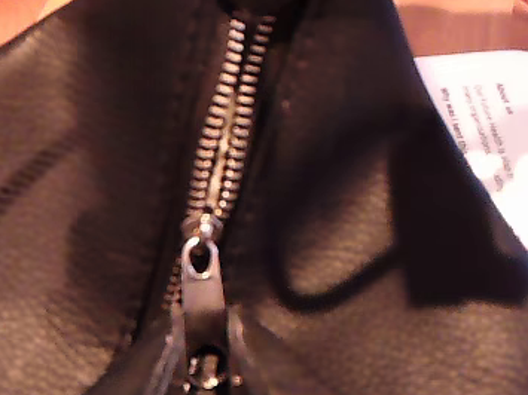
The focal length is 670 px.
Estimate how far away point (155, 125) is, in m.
0.13
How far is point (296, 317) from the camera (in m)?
0.13
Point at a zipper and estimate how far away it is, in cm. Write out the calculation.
Position in the image: (194, 288)
Edges: (188, 390), (240, 16)
Size in the image = sqrt((240 - 188)^2 + (390 - 16)^2) = 378 px
Real size ≈ 6.8 cm
Distance = focal length * real size / size in the image = 670 * 6.8 / 378 = 12.1 cm
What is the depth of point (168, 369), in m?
0.11
